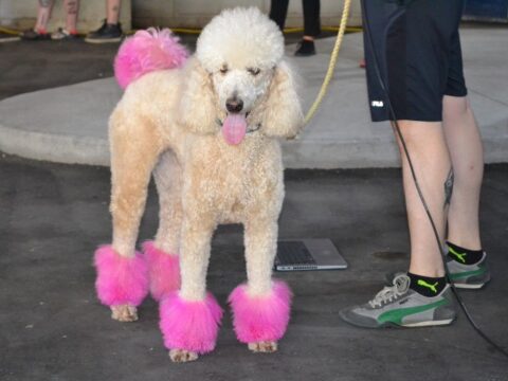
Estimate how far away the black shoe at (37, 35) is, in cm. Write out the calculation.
Opposite edges: (20, 36), (50, 35)
Actual size across the line of sight ≈ 34.4 cm
Size in the image = √((50 - 20)² + (36 - 35)²) = 30 px
Focal length ≈ 1090 px
Distance from the camera = focal length × actual size / size in the image = 1090 × 34.4 / 30 = 1249.9 cm
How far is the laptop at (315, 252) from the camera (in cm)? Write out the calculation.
Opposite edges: (274, 263), (346, 261)
Actual size across the line of sight ≈ 35.5 cm
Size in the image = √((346 - 274)² + (263 - 261)²) = 72 px
Distance from the camera = focal length × actual size / size in the image = 1090 × 35.5 / 72 = 537.4 cm
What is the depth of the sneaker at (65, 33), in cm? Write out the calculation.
Opposite edges: (50, 35), (78, 34)
Actual size across the line of sight ≈ 33.0 cm
Size in the image = √((78 - 50)² + (35 - 34)²) = 28 px
Distance from the camera = focal length × actual size / size in the image = 1090 × 33.0 / 28 = 1284.6 cm
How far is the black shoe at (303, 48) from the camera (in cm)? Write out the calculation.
Opposite edges: (294, 52), (315, 52)
Actual size across the line of sight ≈ 19.5 cm
Size in the image = 315 - 294 = 21 px
Distance from the camera = focal length × actual size / size in the image = 1090 × 19.5 / 21 = 1012.1 cm
